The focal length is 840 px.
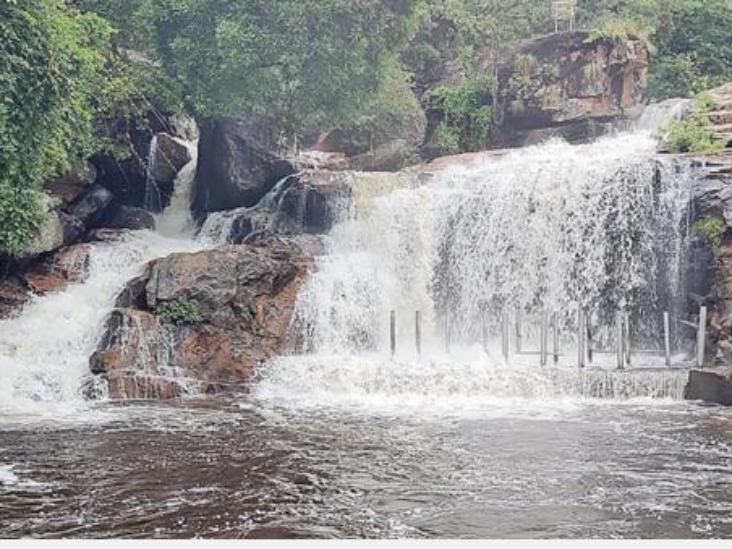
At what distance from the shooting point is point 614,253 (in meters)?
17.6

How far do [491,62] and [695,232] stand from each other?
52.5 ft

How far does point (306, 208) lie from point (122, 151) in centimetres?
508

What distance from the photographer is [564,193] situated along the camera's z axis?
1856 cm

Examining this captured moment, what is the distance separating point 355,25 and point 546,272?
9049mm

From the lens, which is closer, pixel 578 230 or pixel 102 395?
pixel 102 395

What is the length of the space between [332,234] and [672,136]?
863cm

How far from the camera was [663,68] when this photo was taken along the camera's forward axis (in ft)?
95.8

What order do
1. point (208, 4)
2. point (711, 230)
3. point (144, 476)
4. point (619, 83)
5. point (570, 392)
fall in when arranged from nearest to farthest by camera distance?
point (144, 476)
point (570, 392)
point (711, 230)
point (208, 4)
point (619, 83)

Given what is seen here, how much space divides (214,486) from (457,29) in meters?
27.9

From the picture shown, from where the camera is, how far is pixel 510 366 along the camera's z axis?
14568 mm

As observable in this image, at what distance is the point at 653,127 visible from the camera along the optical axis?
950 inches

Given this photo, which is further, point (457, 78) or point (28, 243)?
point (457, 78)

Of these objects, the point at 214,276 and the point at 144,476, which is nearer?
the point at 144,476

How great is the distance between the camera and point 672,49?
31.2 m

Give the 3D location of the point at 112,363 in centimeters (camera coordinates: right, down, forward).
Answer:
(-447, 157, 1504)

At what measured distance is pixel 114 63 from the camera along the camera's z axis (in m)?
20.8

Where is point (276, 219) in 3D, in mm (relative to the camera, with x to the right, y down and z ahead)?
(-2284, -1404, 21474)

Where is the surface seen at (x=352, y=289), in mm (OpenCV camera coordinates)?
(-304, 327, 18775)

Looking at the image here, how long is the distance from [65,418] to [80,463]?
366cm

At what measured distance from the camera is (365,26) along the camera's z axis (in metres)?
22.9

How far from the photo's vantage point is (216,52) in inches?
865

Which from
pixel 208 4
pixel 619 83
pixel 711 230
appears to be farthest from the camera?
pixel 619 83
